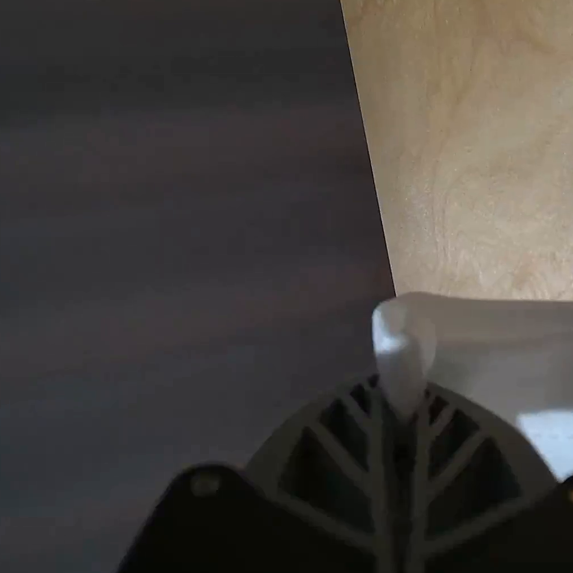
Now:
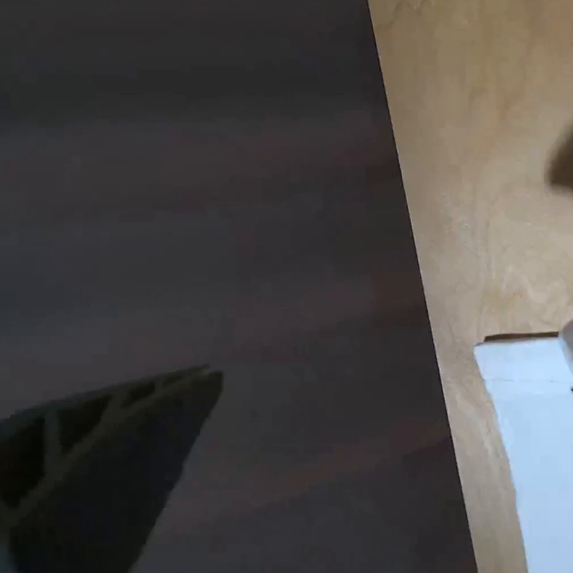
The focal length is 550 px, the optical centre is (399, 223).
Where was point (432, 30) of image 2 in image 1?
[394, 26]
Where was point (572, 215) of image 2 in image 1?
[514, 204]
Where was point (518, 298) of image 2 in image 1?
[470, 281]
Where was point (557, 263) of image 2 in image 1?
[502, 250]
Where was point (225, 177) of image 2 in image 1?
[221, 163]
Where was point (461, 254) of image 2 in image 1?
[423, 240]
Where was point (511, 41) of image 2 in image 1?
[460, 38]
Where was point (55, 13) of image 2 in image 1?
[54, 4]
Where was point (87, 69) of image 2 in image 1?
[86, 59]
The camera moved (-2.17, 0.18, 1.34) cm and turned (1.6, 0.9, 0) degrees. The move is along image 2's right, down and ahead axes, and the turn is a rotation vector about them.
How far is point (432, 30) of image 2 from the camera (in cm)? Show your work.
Same point in image 1: (394, 26)
Lens distortion: small
Without the rotation = (394, 26) rotated by (-1.6, -0.9, 0) degrees = (385, 43)
Parallax in x = 385 - 432 = -47 px
Pixels from centre = 385 - 399 = -14 px
Depth = (focal length * move right - pixels from centre * move ahead) / parallax = (550 * (-2.17) - (-14) * 1.34) / (-47) = (-1193.5 - (-18.76)) / (-47) = -1174.74 / (-47) = 25.0 cm
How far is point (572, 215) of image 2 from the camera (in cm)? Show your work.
Same point in image 1: (514, 204)
Lens distortion: small
Without the rotation = (514, 204) rotated by (-1.6, -0.9, 0) degrees = (505, 219)
Parallax in x = 505 - 572 = -67 px
Pixels from centre = 505 - 399 = 106 px
Depth = (focal length * move right - pixels from centre * move ahead) / parallax = (550 * (-2.17) - 106 * 1.34) / (-67) = (-1193.5 - 142.04) / (-67) = -1335.54 / (-67) = 19.9 cm
